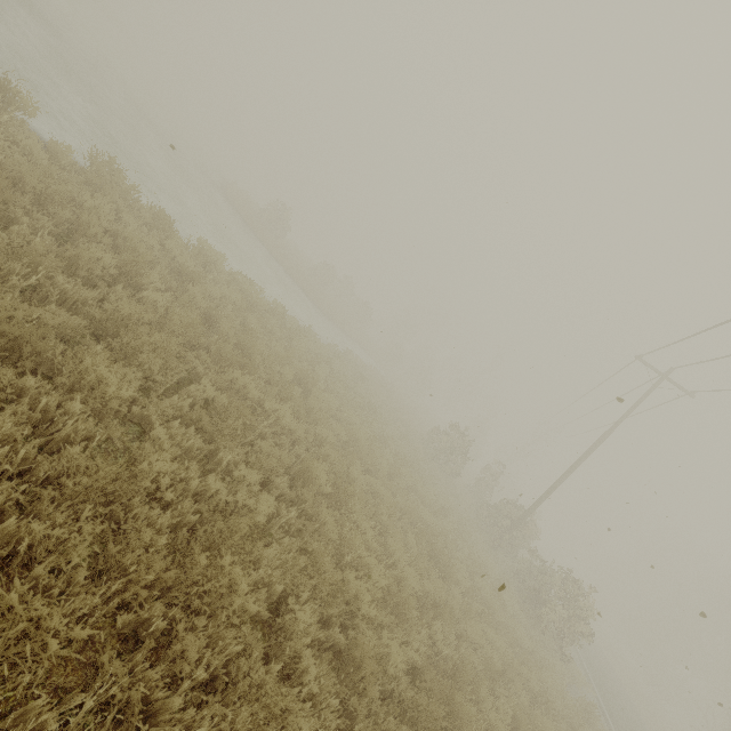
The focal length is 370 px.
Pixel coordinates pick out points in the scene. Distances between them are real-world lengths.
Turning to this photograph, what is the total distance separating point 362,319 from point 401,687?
3361 centimetres

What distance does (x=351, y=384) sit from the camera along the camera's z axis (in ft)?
53.3

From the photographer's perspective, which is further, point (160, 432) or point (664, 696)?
point (664, 696)

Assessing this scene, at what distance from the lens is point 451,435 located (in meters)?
21.4

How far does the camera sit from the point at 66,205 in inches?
227

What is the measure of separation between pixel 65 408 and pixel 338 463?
529cm

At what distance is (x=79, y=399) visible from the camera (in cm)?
371

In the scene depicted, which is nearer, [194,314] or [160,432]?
[160,432]

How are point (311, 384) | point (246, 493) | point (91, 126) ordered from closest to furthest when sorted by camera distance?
1. point (246, 493)
2. point (311, 384)
3. point (91, 126)

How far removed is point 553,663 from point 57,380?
17264mm

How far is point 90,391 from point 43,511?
1.41 meters

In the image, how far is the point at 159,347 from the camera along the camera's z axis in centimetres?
525

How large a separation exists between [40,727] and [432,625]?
630cm

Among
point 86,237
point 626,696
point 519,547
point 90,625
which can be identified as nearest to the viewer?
point 90,625

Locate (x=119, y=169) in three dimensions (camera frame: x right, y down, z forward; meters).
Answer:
(-5.79, -4.61, 8.59)

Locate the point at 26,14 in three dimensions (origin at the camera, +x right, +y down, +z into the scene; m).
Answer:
(-12.57, -13.04, 13.57)

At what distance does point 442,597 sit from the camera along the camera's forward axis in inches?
303

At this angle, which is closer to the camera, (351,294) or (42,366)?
(42,366)

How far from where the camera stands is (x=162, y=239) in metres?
8.46

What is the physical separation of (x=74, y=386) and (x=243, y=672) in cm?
336

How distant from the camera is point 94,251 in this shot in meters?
5.38

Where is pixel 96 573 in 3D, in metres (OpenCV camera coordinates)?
(-2.30, 1.78, 3.12)
